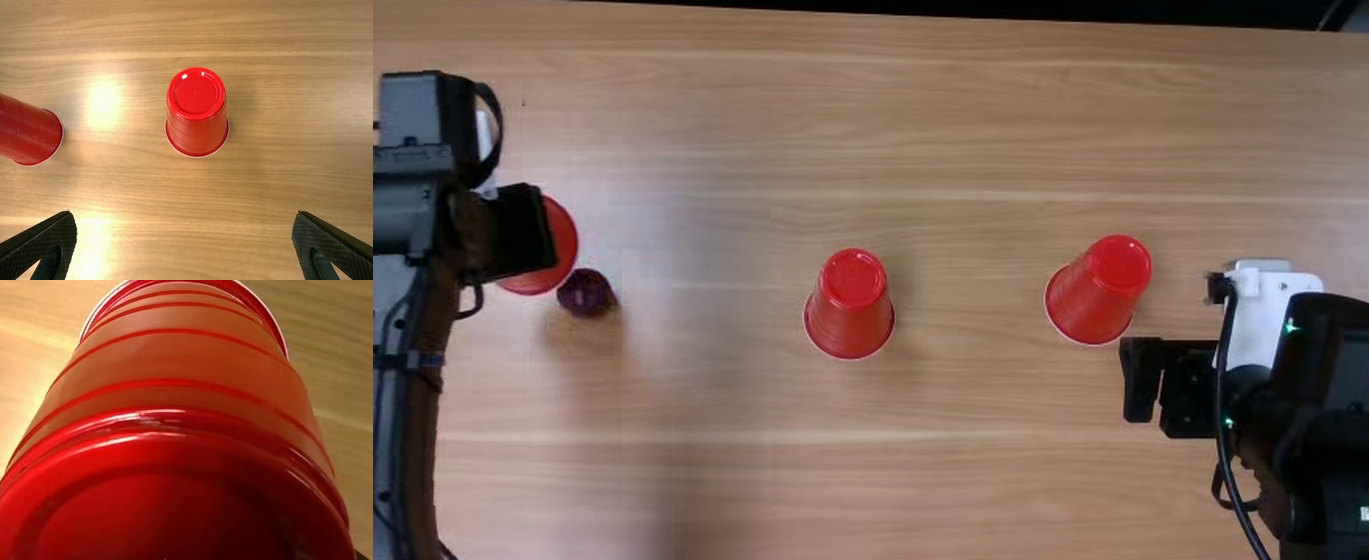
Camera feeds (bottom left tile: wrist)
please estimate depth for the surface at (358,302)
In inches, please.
Looking through the camera, the surface at (358,302) is about 10.7 inches away.
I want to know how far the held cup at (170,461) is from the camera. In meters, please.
The range from the camera to the held cup at (170,461) is 0.052 meters.
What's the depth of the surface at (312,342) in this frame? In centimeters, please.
The camera sees the surface at (312,342) at a depth of 27.4 centimeters.
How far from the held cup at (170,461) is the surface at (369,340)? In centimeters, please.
Taking depth into account, the surface at (369,340) and the held cup at (170,461) are 27.0 centimeters apart.
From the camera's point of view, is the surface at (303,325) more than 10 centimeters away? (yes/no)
yes
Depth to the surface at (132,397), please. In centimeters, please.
From the viewpoint of this photo, the surface at (132,397) is 5.4 centimeters away.
